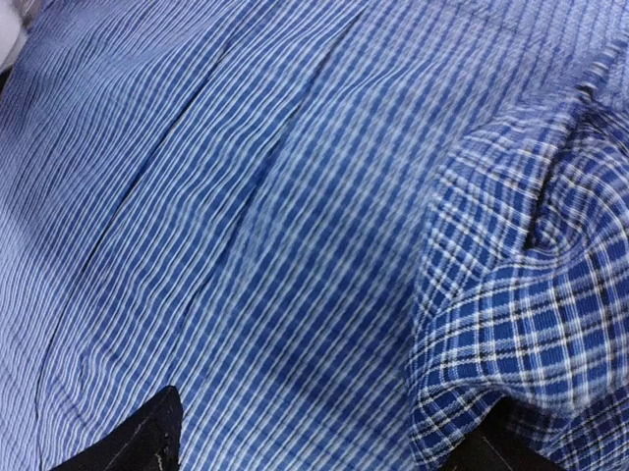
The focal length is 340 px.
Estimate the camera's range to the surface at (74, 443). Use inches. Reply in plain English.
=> From the lens, the surface at (74, 443) is about 5.5 inches away.
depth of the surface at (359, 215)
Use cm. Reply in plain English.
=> From the lens, the surface at (359, 215) is about 12.1 centimeters away.
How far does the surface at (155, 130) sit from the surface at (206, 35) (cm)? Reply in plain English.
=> Straight-line distance, the surface at (206, 35) to the surface at (155, 130): 5.7 centimeters.
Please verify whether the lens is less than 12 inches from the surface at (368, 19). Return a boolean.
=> True
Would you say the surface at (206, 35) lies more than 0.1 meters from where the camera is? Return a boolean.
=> True
